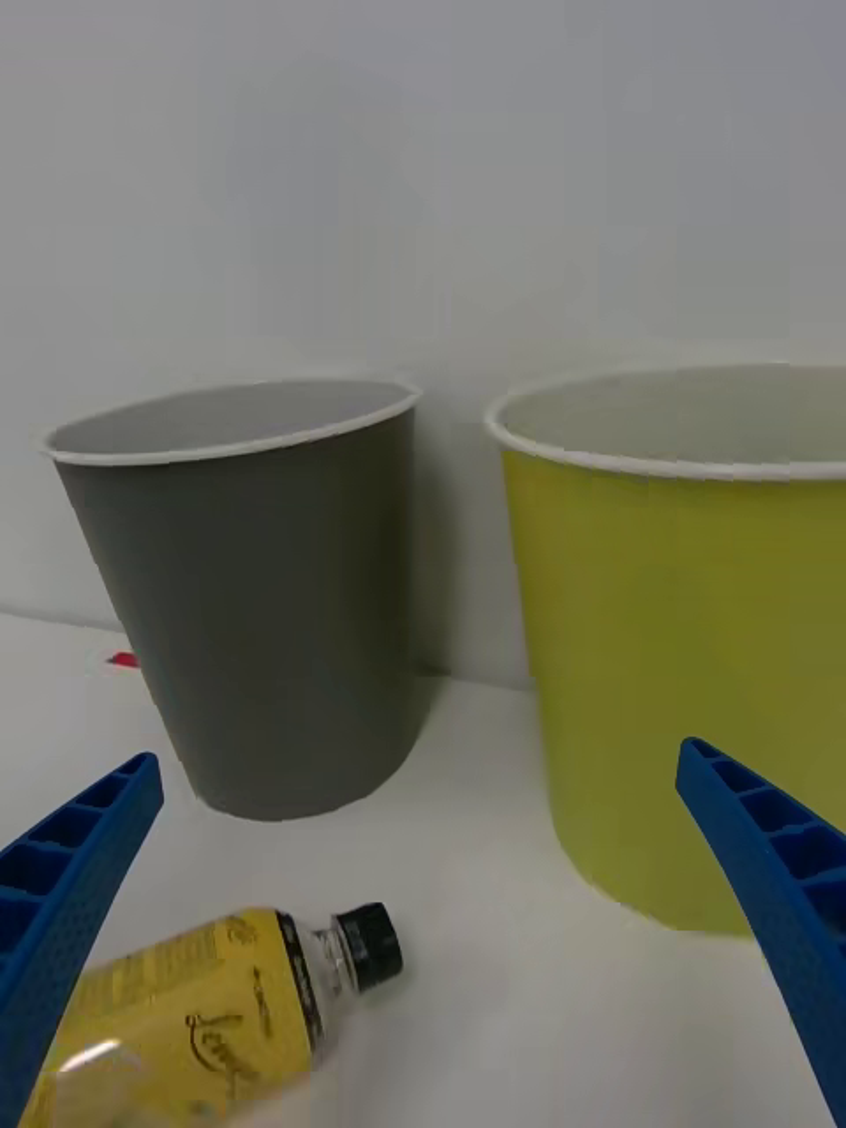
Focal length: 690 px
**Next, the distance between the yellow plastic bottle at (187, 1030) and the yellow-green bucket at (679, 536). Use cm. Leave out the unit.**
24.1

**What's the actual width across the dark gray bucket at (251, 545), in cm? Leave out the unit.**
16.5

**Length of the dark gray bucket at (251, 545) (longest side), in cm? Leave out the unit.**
27.4

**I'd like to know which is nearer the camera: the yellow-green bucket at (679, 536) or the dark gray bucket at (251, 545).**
yellow-green bucket

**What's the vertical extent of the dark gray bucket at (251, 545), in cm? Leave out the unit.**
22.8

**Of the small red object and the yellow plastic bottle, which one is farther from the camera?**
small red object

